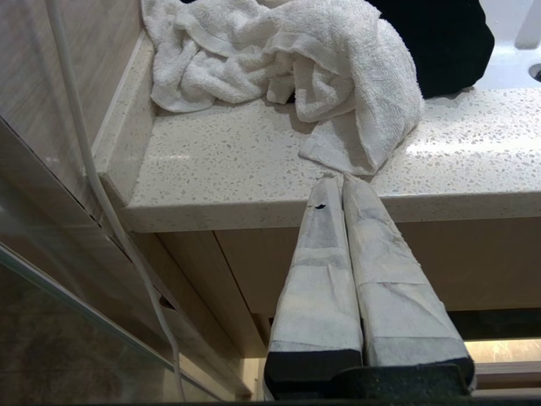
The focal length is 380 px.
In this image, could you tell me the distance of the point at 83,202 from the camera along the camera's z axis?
27.4 cm

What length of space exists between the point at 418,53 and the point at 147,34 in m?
0.257

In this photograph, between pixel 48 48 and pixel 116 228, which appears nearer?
pixel 48 48

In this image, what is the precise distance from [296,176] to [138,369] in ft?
0.931

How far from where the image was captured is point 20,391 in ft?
0.864

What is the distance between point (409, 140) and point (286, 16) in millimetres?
150

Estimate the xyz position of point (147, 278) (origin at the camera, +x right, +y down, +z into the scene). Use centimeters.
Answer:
(-10.9, 6.8, 34.7)

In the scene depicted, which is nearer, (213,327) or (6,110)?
(6,110)

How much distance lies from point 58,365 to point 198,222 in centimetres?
14.9

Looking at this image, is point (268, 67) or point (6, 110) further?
point (268, 67)

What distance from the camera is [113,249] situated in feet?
1.047

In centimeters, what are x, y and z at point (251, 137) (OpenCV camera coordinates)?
(-1.6, -5.7, 33.9)

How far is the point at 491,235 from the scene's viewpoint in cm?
38.1

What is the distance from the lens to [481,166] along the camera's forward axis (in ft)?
0.983

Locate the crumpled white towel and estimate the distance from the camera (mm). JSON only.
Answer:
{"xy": [294, 62], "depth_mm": 326}

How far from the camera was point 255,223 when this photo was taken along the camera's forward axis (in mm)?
320

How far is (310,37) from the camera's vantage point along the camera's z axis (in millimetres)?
299

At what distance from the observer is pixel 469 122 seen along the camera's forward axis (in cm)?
33.1
